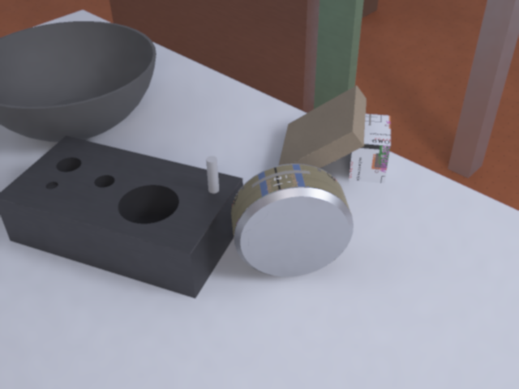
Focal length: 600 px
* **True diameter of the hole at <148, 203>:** 4.5 centimetres
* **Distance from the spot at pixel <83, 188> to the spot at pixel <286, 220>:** 16.4 centimetres
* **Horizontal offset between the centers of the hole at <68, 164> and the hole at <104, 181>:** 4.0 centimetres
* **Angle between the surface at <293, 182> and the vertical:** 89 degrees
